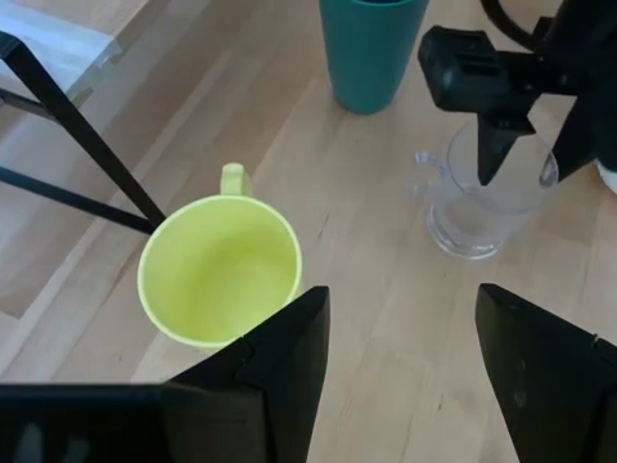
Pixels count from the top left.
1. What planar nudge makes the fingers point straight at the teal-green cup @ (369, 27)?
(A) left: 0 cm and up: 9 cm (B) left: 0 cm and down: 9 cm
A
2. side-to-side offset of the handle @ (234, 184) from fingertips
(A) left: 9 cm (B) right: 9 cm
A
3. How far forward, along the gripper's axis, is the teal-green cup @ (369, 27) from the tips of the jaws?
(A) 21 cm (B) 67 cm (C) 119 cm (D) 38 cm
A
4. By how much should the gripper move forward to bring its tips level with the handle @ (234, 184)?
(A) 15 cm (B) 25 cm
A
